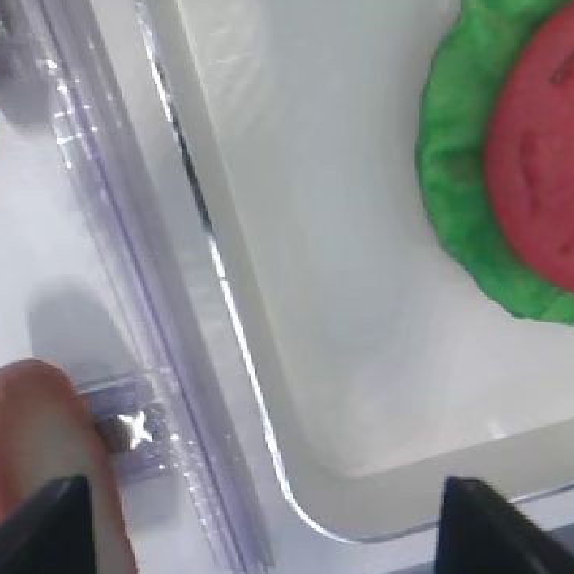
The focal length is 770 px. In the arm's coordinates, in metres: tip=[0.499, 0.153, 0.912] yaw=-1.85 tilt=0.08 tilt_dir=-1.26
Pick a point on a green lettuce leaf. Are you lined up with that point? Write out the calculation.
Green lettuce leaf: pixel (501, 13)
Going straight down, the gripper lands at: (233, 285)
Gap right in the image ≈ 0.069 m
Gap up in the image ≈ 0.077 m
Image right, in the arm's axes = (cos(yaw), sin(yaw)) = (cos(-1.85), sin(-1.85)) = (-0.276, -0.961)
Image up, in the arm's axes = (-sin(yaw), cos(yaw)) = (0.961, -0.276)
Move = gap right × image right + gap up × image up = 0.069 × (-0.276, -0.961) + 0.077 × (0.961, -0.276) = (0.055, -0.088) m
Target = tip + move = (0.499, 0.153) + (0.055, -0.088) = (0.554, 0.065) m
Distance to move = √(0.055² + (-0.088)²) = 0.104 m
Lined up (within 0.02 m)? 0.104 ≥ 0.02, so no
